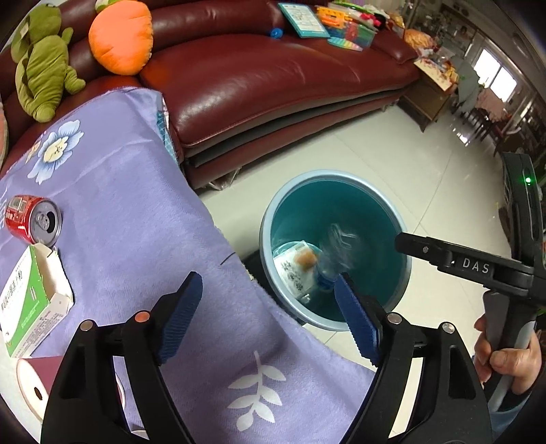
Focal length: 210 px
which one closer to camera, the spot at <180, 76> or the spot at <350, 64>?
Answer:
The spot at <180, 76>.
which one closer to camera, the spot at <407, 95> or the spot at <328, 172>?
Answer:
The spot at <328, 172>.
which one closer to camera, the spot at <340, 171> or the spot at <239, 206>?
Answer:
The spot at <340, 171>.
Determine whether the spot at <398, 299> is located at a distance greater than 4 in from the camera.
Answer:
Yes.
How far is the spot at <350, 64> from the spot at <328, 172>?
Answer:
That's roughly 28.2 in.
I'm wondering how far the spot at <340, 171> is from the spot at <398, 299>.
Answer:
Roughly 8.2 in in a straight line.
